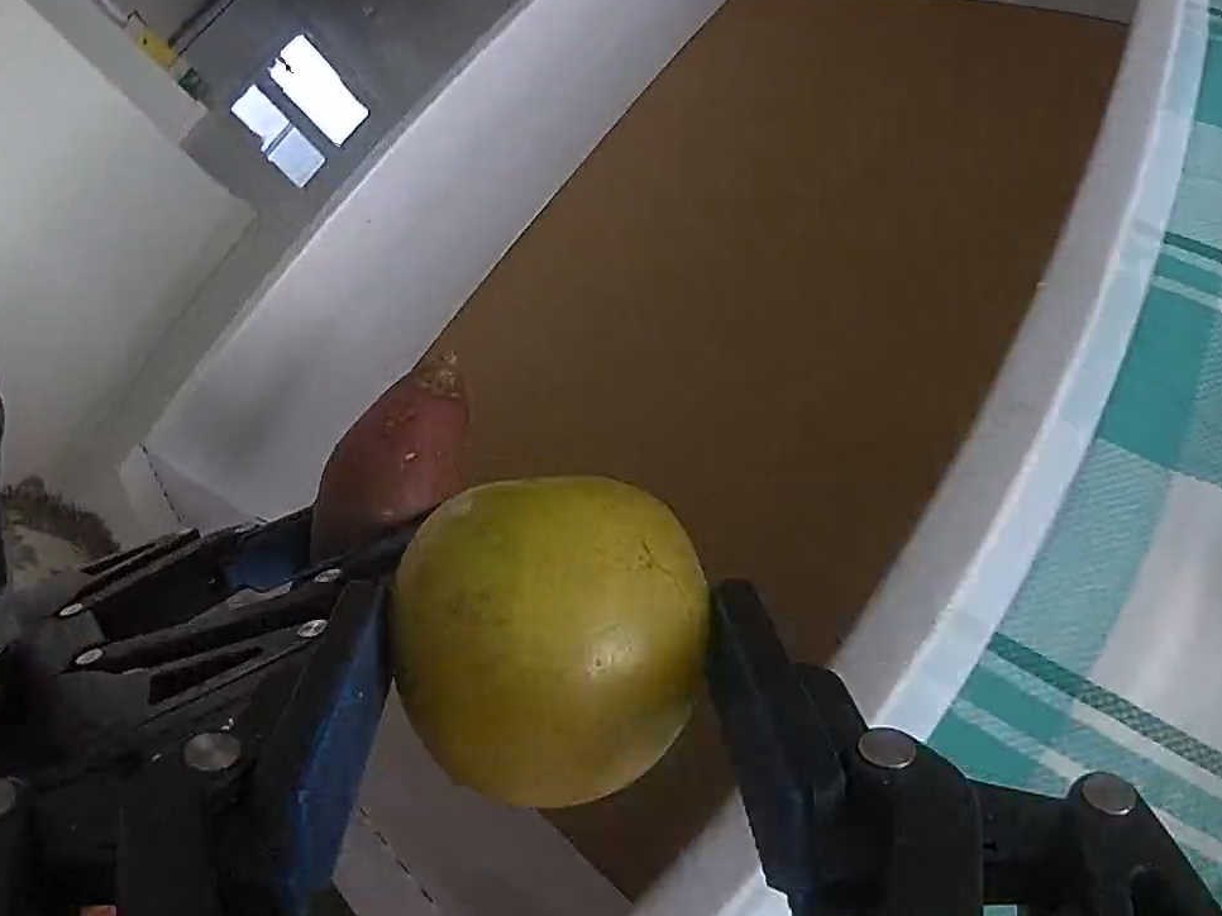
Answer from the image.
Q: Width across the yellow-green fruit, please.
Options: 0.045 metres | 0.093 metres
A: 0.045 metres
